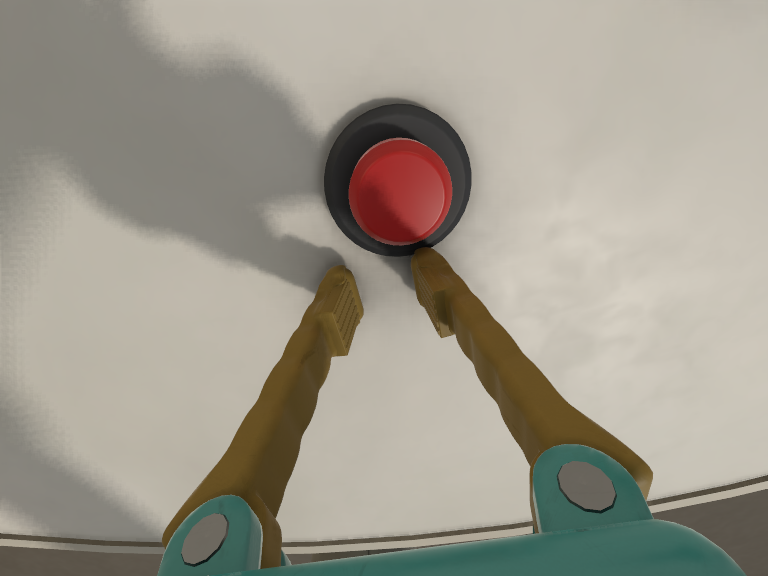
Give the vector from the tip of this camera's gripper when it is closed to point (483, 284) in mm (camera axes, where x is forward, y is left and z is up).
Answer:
(11, -56, 0)

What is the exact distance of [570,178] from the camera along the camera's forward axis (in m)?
0.162

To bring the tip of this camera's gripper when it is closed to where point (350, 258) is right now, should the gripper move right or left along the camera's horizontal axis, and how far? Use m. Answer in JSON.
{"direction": "left", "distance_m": 0.020}

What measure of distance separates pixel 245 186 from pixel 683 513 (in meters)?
2.516

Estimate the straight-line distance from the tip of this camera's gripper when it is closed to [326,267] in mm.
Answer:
35

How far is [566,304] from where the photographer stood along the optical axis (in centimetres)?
19.6

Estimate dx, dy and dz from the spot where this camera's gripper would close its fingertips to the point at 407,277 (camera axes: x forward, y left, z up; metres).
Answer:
(0.008, -0.012, 0.004)

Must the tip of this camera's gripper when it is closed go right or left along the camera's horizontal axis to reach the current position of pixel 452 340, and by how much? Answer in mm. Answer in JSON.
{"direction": "right", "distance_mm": 42}

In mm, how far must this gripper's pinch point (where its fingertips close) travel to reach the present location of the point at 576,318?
121

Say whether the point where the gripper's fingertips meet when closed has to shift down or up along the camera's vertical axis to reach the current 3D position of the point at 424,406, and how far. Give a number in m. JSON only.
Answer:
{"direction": "down", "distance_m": 0.086}

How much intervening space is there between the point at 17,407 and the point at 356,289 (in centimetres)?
25.6

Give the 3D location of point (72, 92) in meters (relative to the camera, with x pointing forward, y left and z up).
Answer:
(0.140, 0.134, 0.084)

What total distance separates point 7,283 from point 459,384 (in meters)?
0.273

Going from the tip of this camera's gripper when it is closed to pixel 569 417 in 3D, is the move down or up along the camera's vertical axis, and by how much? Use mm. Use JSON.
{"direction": "down", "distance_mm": 32}

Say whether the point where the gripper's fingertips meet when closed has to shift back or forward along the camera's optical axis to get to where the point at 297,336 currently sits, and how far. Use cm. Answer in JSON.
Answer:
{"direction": "back", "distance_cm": 4.6}

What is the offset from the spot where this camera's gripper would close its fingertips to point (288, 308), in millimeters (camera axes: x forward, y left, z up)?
(16, 58, -14)

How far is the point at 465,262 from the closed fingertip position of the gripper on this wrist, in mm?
46

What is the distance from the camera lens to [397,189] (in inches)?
5.16

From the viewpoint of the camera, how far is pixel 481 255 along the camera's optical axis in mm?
180

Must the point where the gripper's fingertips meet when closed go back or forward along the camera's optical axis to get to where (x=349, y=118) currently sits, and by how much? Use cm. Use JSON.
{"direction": "back", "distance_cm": 2.9}
